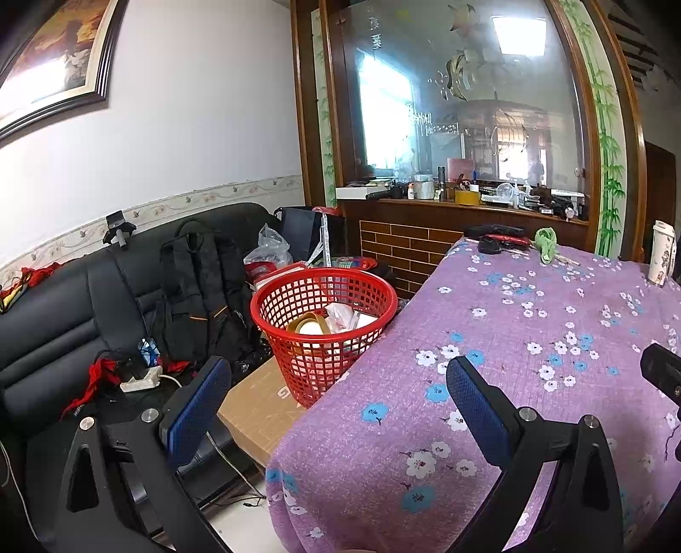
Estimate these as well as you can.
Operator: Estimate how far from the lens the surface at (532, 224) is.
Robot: 769 millimeters
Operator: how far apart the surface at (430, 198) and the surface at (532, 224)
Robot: 476 millimeters
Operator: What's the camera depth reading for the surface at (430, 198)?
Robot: 1086 millimeters
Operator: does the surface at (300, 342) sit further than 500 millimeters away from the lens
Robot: No
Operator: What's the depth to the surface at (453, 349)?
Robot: 289 millimeters
